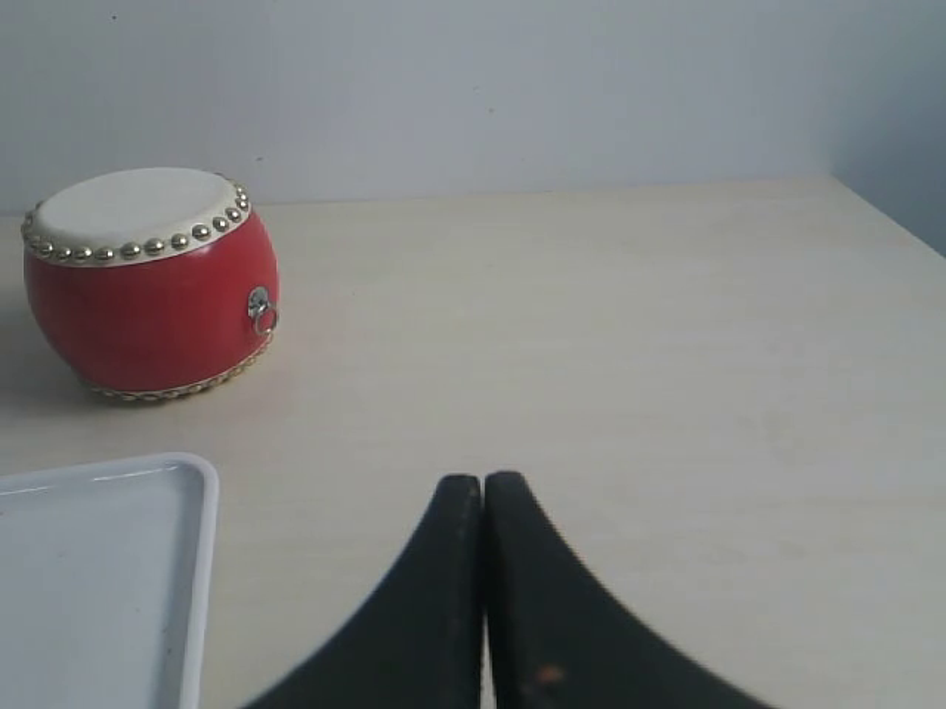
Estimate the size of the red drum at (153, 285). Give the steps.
True span: about 14.3 cm
Opposite edges: (134, 170), (172, 397)
Span in pixels = sqrt((172 - 134)^2 + (397 - 170)^2) = 230 px
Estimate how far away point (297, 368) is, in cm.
46.1
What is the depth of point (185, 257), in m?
0.390
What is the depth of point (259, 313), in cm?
43.5
